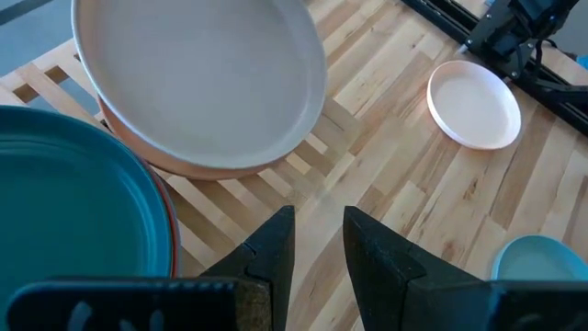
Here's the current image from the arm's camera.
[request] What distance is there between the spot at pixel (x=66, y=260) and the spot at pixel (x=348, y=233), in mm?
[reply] Approx. 178 mm.
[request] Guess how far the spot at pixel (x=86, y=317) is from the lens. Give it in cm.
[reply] Approx. 3.6 cm.
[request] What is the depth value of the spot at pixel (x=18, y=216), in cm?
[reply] Approx. 17.8 cm.
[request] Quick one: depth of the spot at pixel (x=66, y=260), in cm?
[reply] Approx. 17.7 cm.
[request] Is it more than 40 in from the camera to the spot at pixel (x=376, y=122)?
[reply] No.
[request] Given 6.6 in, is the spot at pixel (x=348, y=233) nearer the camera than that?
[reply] Yes.
